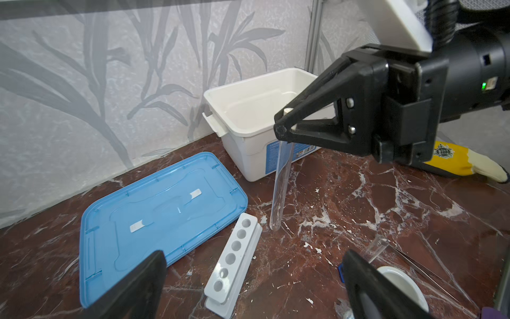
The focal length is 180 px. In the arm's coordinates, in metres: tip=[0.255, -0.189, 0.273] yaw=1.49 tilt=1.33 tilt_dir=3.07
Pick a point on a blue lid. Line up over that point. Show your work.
Blue lid: pixel (154, 215)
Spot straight below the gripper: below the image
Gap right in the image: about -0.238 m
Gap up in the image: about 0.202 m
Image right, in the arm's axes = (cos(yaw), sin(yaw)) = (cos(1.49), sin(1.49)) = (0.081, 0.997)
Image up, in the arm's axes = (-sin(yaw), cos(yaw)) = (-0.997, 0.081)
Move = gap right * image right + gap up * image up = -0.238 * (0.081, 0.997) + 0.202 * (-0.997, 0.081) = (-0.221, -0.221) m
New position = tip + move = (0.255, -0.189) + (-0.221, -0.221) = (0.034, -0.410) m
Distance to move = sqrt((-0.221)^2 + (-0.221)^2) = 0.313 m
Lined up before moving (within 0.02 m)? 0.313 >= 0.02, so no
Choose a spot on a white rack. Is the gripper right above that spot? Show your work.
White rack: pixel (237, 245)
Spot straight below the gripper: below the image
Gap right in the image: about -0.035 m
Gap up in the image: about 0.116 m
Image right, in the arm's axes = (cos(yaw), sin(yaw)) = (cos(1.49), sin(1.49)) = (0.081, 0.997)
Image up, in the arm's axes = (-sin(yaw), cos(yaw)) = (-0.997, 0.081)
Move = gap right * image right + gap up * image up = -0.035 * (0.081, 0.997) + 0.116 * (-0.997, 0.081) = (-0.118, -0.025) m
New position = tip + move = (0.255, -0.189) + (-0.118, -0.025) = (0.137, -0.214) m
Distance to move = sqrt((-0.118)^2 + (-0.025)^2) = 0.121 m
Lined up (within 0.02 m)? 0.121 >= 0.02, so no
